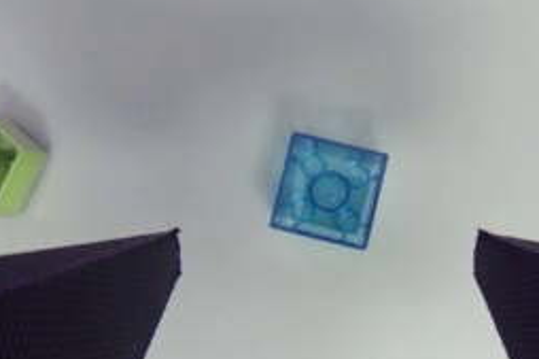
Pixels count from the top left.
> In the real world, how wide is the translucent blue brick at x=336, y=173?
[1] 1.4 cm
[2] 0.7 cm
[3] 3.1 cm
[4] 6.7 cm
[3] 3.1 cm
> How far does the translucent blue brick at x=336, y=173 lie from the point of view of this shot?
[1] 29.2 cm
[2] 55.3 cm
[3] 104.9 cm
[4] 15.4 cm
[4] 15.4 cm
